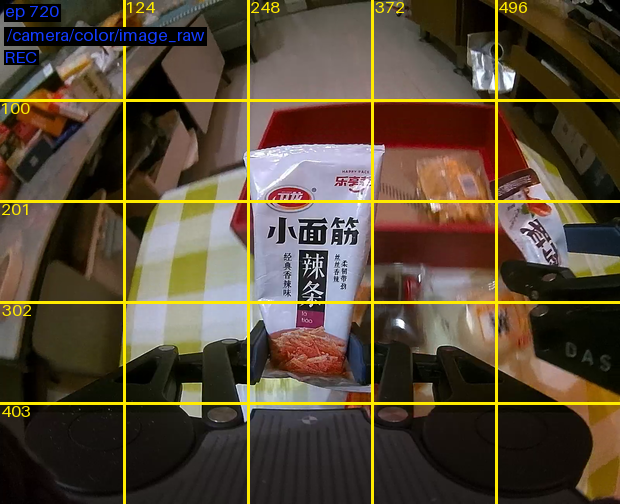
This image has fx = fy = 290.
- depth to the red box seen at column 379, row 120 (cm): 31.5
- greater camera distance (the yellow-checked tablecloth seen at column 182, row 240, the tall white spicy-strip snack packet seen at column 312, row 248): yellow-checked tablecloth
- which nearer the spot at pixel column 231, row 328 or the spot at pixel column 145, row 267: spot at pixel column 231, row 328
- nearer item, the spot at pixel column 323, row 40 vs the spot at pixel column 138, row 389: spot at pixel column 138, row 389
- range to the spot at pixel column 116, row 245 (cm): 39.0
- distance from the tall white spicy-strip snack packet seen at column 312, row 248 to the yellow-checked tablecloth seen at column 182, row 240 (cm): 27.6
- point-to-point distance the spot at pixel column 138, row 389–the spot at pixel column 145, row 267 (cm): 33.5
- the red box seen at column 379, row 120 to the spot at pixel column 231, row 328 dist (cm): 29.1
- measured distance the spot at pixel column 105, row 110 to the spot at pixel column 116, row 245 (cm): 26.5
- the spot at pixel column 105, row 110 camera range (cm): 38.3
